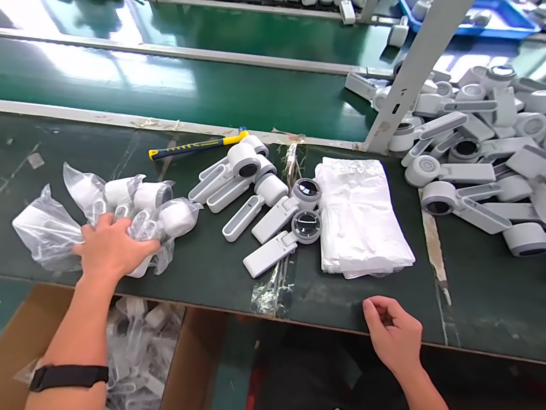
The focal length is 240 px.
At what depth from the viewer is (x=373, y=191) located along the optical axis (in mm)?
503

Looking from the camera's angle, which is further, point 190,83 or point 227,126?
point 190,83

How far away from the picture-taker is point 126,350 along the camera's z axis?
2.272ft

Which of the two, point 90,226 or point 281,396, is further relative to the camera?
point 281,396

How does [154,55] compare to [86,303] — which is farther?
[154,55]

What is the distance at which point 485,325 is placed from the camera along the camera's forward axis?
43.7 centimetres

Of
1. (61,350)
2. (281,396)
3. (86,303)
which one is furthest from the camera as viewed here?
(281,396)

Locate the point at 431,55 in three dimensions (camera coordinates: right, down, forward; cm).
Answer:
(26.0, -24.6, 39.8)

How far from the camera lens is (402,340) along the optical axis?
371 millimetres

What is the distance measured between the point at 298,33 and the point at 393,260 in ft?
5.693

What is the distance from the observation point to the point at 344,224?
45.8 cm

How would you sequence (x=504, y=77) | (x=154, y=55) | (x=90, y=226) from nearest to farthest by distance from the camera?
1. (x=90, y=226)
2. (x=504, y=77)
3. (x=154, y=55)

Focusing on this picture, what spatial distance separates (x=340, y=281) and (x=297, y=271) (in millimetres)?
84

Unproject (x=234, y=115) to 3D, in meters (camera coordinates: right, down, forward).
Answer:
(-0.111, -0.255, 0.693)

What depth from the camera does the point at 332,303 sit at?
1.474 feet

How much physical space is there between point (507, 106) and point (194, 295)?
787 millimetres

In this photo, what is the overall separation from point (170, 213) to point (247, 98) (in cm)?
44.2

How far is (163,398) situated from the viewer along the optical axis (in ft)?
1.621

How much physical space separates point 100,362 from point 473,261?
0.681 metres

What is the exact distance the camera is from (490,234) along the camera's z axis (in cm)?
51.6

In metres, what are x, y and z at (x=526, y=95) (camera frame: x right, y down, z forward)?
(0.668, -0.288, 0.639)

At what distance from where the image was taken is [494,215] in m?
0.502

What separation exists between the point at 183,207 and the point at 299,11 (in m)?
0.977
